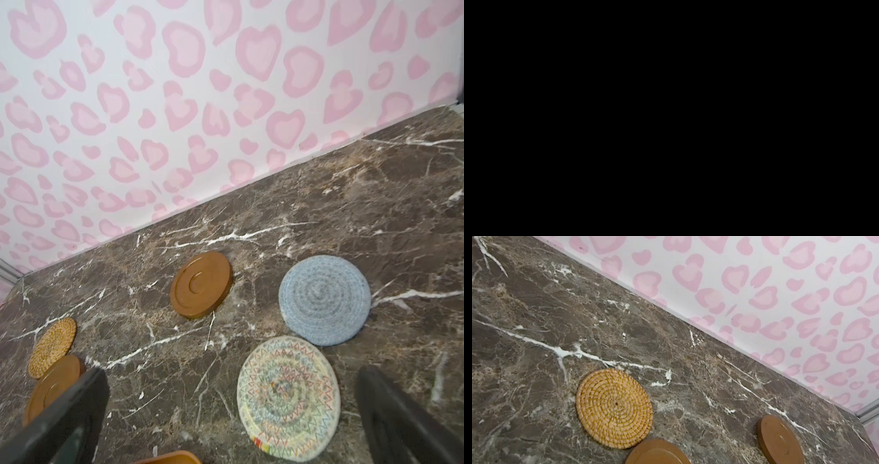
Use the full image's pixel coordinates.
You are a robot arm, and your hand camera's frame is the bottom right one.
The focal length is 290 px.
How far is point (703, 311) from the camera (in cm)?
65.5
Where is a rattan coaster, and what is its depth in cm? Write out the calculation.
Position in the image: (615, 409)
Opposite edges: (583, 378), (643, 439)
Span in the image = sqrt((643 - 583)^2 + (439 - 378)^2) = 86 px
Real span ≈ 10.7 cm
Depth = focal length * real span / span in the image = 290 * 10.7 / 86 = 36.1 cm
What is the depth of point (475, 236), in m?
0.419
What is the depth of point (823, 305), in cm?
66.2
